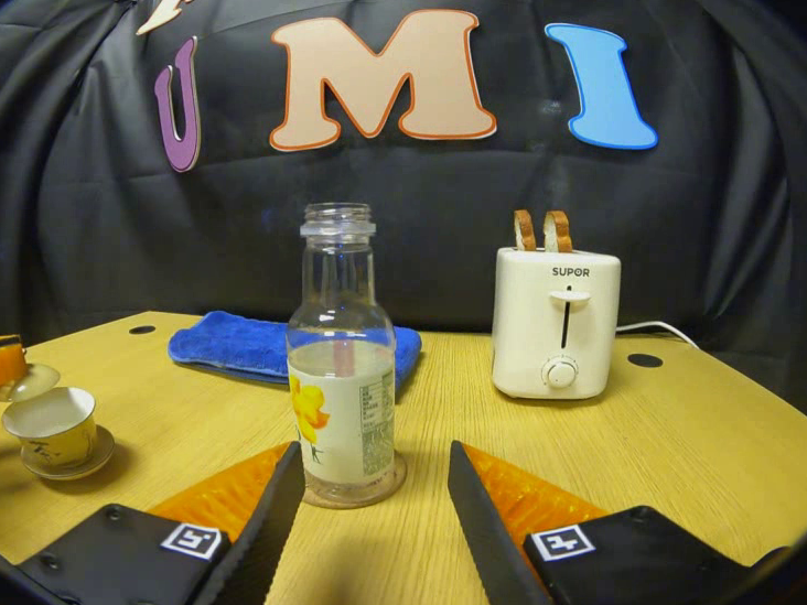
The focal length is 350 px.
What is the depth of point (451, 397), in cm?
35.5
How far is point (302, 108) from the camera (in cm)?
51.4
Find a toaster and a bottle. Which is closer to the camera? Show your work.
Toaster: at (557, 322), depth ≈ 29.3 cm
Bottle: at (341, 377), depth ≈ 16.5 cm
Compare the depths: 16.5 < 29.3
Closer: bottle
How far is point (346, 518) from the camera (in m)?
0.174
